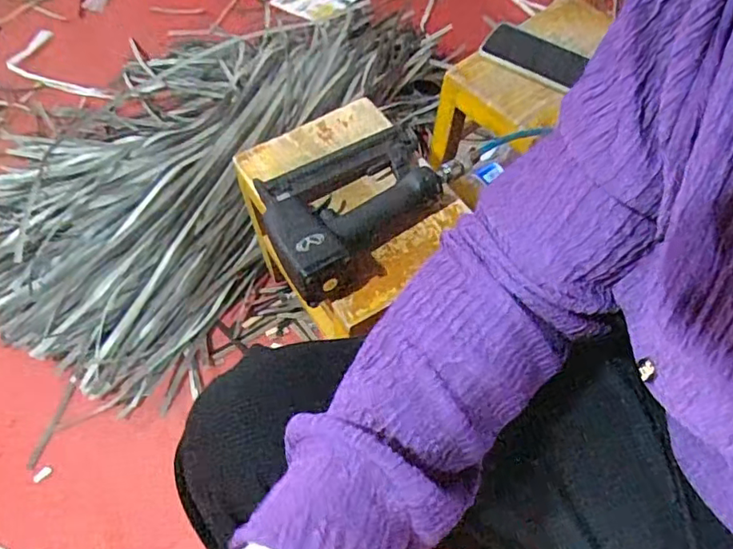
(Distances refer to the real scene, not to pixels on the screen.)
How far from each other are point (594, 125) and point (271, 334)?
693 mm

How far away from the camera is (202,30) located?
125.4 centimetres

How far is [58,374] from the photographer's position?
0.829 metres

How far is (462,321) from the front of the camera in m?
0.296

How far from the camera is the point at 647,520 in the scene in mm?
383

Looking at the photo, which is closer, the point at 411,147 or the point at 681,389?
the point at 681,389

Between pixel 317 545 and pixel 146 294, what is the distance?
725mm

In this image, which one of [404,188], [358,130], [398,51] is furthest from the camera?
[398,51]

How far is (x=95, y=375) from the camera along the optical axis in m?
0.808

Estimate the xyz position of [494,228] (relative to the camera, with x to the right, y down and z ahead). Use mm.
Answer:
(71, -26, 313)

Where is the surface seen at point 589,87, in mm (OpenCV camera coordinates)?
(100, -84, 254)

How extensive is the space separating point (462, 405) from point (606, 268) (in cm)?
9.9

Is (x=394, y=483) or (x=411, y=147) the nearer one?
(x=394, y=483)

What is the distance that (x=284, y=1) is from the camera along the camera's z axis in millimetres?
1326

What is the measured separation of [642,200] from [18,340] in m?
0.870

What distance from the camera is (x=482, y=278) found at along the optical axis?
1.006 ft

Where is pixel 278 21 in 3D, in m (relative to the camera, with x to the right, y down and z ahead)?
(-0.197, -0.564, 1.265)

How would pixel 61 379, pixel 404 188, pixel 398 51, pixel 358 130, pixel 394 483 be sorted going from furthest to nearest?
pixel 398 51
pixel 61 379
pixel 358 130
pixel 404 188
pixel 394 483

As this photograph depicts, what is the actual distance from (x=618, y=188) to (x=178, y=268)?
2.458 ft

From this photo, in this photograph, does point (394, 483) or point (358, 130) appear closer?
point (394, 483)

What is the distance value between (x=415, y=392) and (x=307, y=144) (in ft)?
1.602

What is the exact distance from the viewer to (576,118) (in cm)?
25.8

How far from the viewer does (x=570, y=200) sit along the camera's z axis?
265 mm
